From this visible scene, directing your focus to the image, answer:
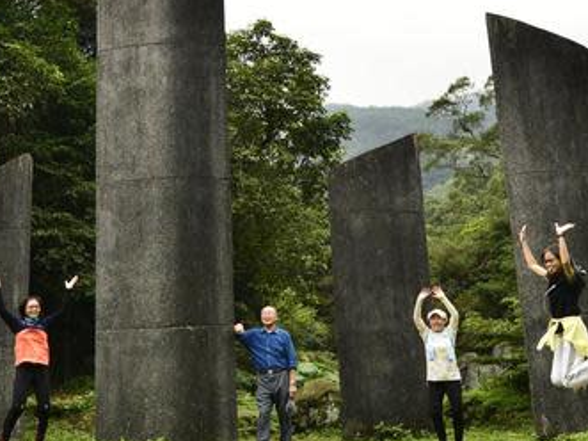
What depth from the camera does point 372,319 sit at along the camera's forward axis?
43.1 ft

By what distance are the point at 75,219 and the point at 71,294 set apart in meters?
2.65

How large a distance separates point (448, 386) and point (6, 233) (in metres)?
7.60

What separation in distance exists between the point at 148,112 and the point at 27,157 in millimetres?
5304

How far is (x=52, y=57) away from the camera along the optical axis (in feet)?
83.6

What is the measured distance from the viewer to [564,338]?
8.48m

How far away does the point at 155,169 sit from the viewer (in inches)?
365

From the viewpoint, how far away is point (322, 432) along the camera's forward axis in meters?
14.6

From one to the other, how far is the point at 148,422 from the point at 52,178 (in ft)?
48.0

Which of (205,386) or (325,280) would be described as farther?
(325,280)

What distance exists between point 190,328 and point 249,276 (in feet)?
55.3

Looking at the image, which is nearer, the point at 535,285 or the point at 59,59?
the point at 535,285

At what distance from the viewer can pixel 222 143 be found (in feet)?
31.7

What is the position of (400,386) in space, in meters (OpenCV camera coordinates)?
(1.56, 2.46, 13.00)

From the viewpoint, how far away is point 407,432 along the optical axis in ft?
41.2

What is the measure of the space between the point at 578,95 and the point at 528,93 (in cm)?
62

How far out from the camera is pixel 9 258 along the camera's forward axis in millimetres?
13385

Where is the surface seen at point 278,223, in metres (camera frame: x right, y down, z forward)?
(-0.50, 0.06, 25.47)

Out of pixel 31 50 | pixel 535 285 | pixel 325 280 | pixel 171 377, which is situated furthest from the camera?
pixel 325 280

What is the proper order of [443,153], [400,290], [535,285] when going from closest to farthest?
[535,285] → [400,290] → [443,153]

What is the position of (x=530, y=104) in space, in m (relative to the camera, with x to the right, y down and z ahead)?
(3.01, -1.50, 11.16)

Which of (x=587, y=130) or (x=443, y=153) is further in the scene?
(x=443, y=153)

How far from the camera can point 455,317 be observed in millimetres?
9735
